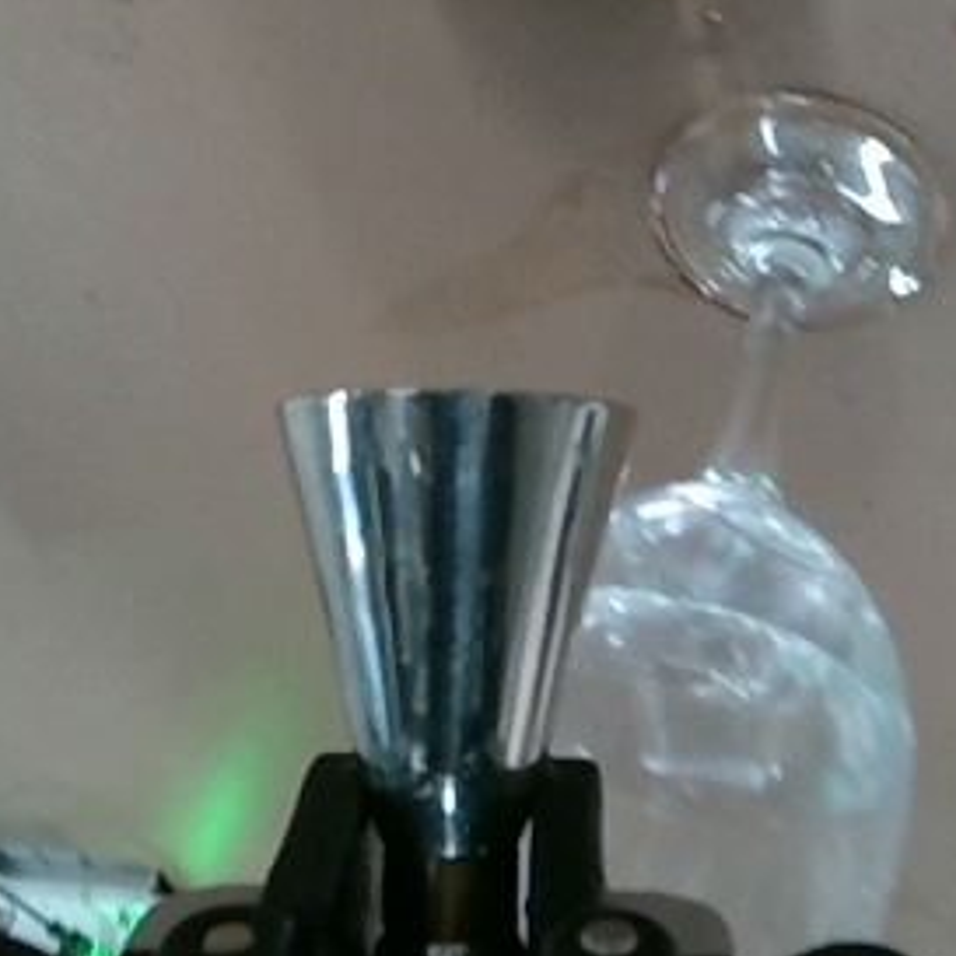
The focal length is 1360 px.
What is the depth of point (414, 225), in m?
0.358
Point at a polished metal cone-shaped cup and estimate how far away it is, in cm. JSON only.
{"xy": [460, 502], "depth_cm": 14.0}
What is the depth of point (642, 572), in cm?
23.3
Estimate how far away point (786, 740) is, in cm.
22.6
